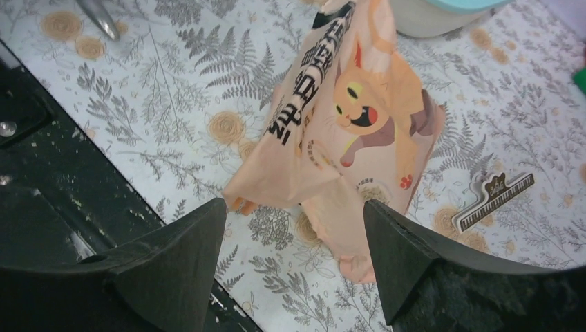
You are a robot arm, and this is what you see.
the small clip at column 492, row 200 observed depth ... 14.7 inches
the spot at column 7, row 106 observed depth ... 11.2 inches
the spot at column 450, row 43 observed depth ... 17.9 inches
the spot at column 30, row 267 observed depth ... 10.1 inches
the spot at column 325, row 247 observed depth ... 12.7 inches
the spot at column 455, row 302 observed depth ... 2.6 inches
